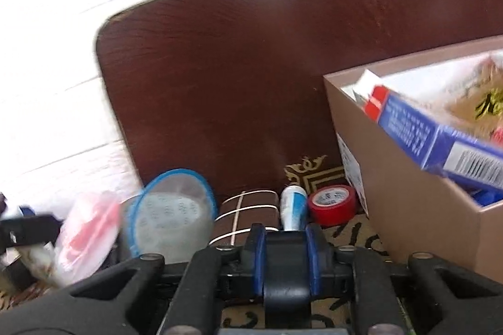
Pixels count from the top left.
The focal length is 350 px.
Which way should the camera turn, right or left, for the tape roll to leave the frame before whatever is at the centre of the current view does?
A. left B. right
A
Would shoving the tape roll leftward bring it closer to the middle of the picture?
A. yes B. no
A
